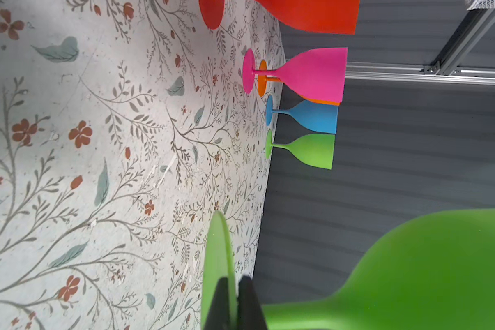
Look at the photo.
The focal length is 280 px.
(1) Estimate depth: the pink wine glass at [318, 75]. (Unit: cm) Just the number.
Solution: 44.3
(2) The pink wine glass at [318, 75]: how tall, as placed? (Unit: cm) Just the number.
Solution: 15.6
